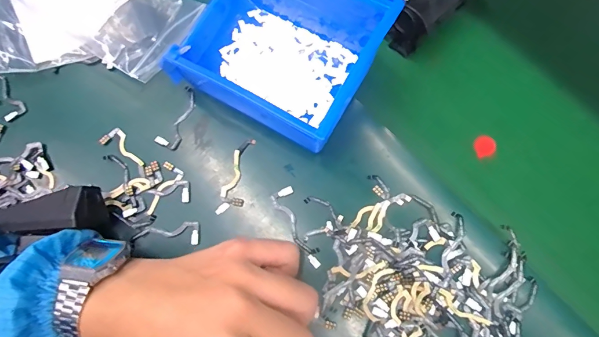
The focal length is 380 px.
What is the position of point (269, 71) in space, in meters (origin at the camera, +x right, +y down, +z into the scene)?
(-0.025, -0.079, 0.311)

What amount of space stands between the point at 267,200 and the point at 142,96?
5.47 inches

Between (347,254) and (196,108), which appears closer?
(347,254)

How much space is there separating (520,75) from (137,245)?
34.2 centimetres

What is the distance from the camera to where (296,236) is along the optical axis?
0.283 meters

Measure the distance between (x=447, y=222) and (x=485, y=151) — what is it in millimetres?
71

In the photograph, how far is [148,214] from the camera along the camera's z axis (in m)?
0.291

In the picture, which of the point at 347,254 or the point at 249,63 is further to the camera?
the point at 249,63

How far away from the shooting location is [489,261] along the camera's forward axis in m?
0.269

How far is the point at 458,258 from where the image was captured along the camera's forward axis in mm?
270

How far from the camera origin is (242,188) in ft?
0.966

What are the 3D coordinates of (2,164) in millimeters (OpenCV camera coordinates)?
(-241, -3, 303)

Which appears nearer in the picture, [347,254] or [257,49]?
[347,254]

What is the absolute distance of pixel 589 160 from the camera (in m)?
0.301

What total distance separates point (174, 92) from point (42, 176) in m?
0.126

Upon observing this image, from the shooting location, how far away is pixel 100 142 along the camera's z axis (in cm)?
30.5

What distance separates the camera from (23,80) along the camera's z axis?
0.319 m

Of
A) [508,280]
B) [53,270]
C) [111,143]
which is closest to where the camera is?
[53,270]

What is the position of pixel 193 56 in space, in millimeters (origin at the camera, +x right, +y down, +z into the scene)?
(-81, -86, 289)

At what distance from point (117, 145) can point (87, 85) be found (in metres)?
0.065

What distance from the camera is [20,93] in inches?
12.62

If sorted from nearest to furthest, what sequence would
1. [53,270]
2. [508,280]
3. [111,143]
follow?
[53,270]
[508,280]
[111,143]

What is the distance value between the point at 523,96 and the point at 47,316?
379mm
